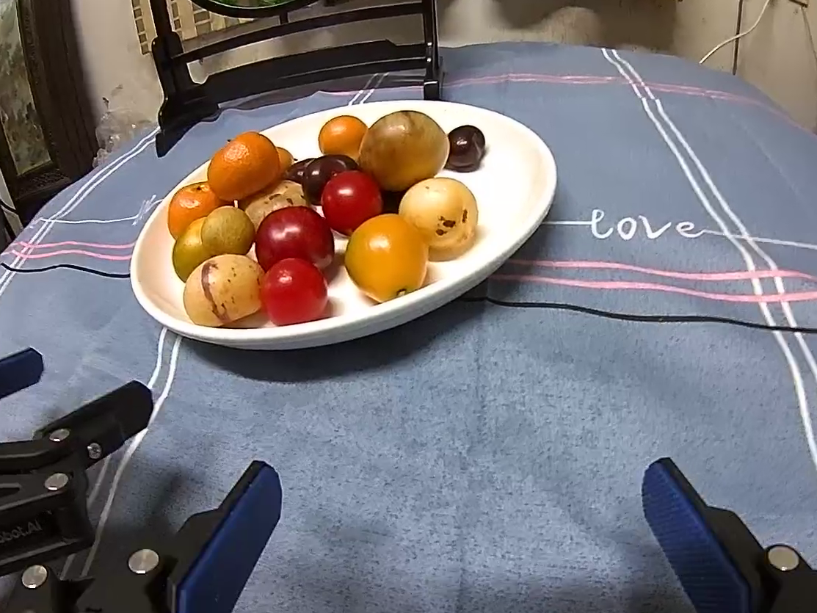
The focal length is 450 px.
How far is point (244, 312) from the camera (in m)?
0.18
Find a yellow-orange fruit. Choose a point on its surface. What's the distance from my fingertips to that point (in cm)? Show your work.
Where the fingertips would meet: pixel (468, 462), depth ≈ 12.9 cm
Yellow-orange fruit: pixel (385, 258), depth ≈ 18.2 cm
Ahead = object depth - fingertip depth = 18.2 - 12.9 = 5.3 cm
Right of the fingertips ≈ -3.4 cm
Down from the fingertips ≈ -6.9 cm
Straight-line distance = √(ahead² + right² + down²) = √(5.3² + (-3.4)² + (-6.9)²) = 9.3 cm
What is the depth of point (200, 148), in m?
0.39
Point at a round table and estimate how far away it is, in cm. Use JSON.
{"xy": [690, 409], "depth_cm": 16.0}
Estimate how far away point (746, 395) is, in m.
0.16
